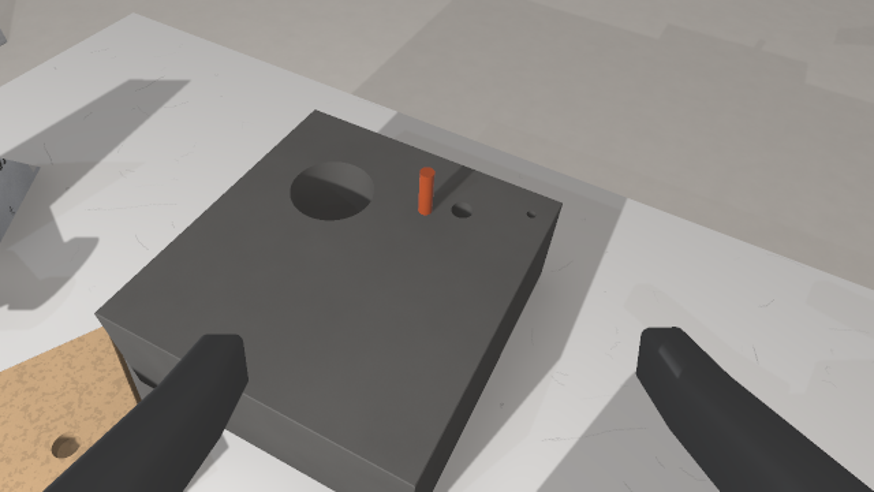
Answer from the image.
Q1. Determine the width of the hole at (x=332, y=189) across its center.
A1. 4.8 centimeters

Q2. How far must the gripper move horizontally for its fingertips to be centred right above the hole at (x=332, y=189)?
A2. 18.7 centimeters

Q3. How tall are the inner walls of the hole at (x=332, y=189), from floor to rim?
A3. 3.6 centimeters

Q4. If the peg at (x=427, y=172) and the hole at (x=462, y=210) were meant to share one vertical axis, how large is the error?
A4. 2.1 centimeters

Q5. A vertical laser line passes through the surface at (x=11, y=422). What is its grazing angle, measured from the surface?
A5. 90°

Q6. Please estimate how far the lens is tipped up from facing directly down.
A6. 40°

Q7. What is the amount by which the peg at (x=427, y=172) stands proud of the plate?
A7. 2.9 centimeters

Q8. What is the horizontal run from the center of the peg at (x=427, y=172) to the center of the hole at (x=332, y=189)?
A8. 5.5 centimeters

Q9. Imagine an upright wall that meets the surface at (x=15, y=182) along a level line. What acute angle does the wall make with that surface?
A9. 0°

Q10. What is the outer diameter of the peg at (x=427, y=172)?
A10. 0.8 centimeters

